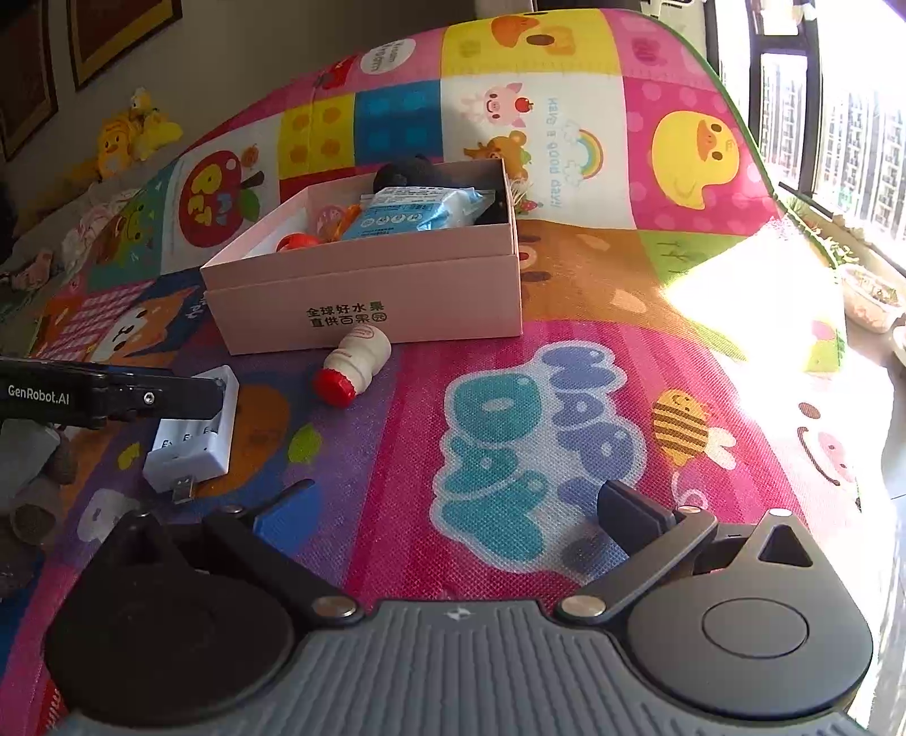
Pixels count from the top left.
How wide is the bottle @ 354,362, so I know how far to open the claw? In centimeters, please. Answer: 2.5
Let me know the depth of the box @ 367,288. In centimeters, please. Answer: 22.5
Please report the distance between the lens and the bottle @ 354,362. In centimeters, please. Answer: 20.5
